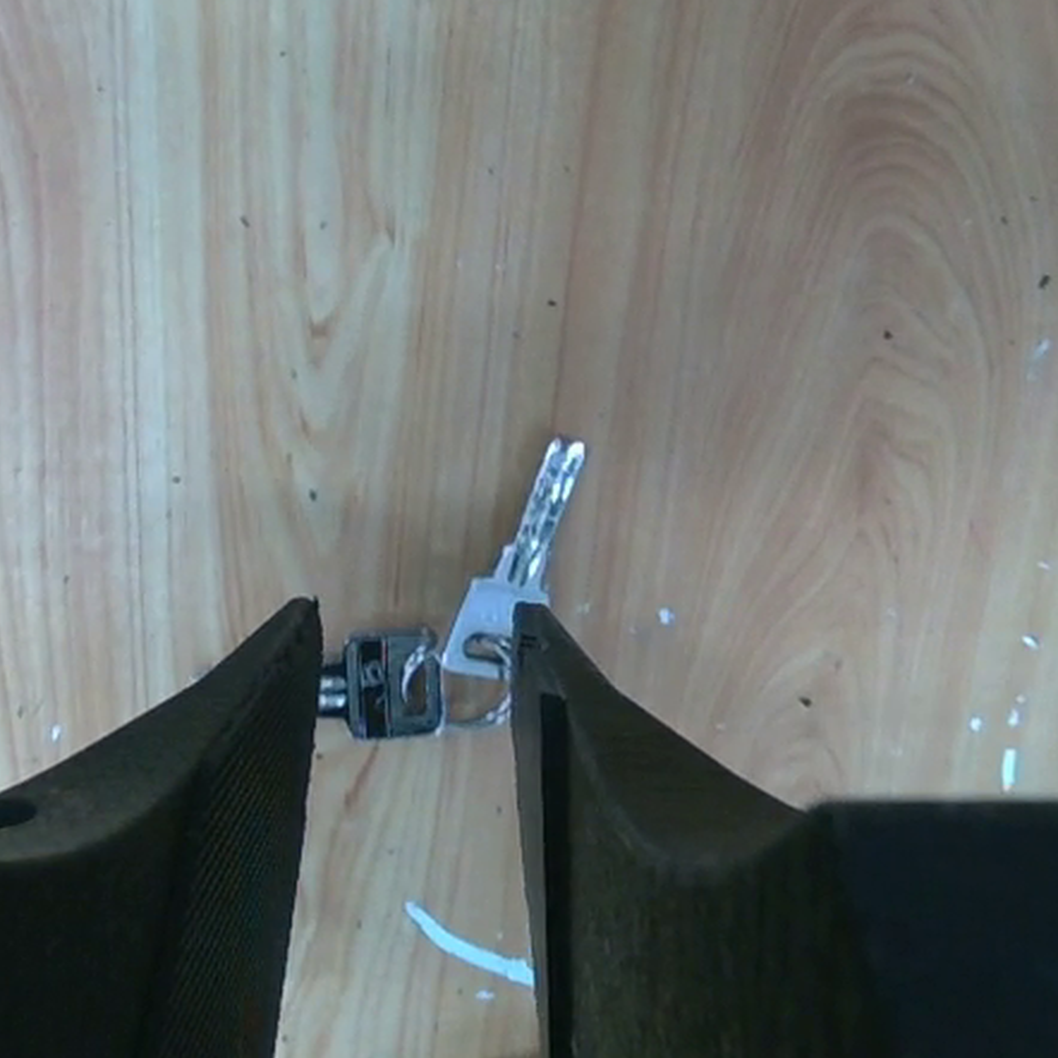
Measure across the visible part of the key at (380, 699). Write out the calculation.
Physical size ≈ 1.8 cm
Opposite edges: (375, 633), (384, 738)
Apparent size = √((384 - 375)² + (738 - 633)²) = 105 px
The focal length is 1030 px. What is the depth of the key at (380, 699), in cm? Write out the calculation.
Depth = focal length · physical size / apparent size = 1030 · 1.8 / 105 = 17.7 cm
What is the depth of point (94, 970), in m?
0.055
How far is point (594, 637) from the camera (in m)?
0.175
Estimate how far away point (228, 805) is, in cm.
8.5
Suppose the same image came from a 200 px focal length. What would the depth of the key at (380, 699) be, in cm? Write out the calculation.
Depth = focal length · physical size / apparent size = 200 · 1.8 / 105 = 3.4 cm
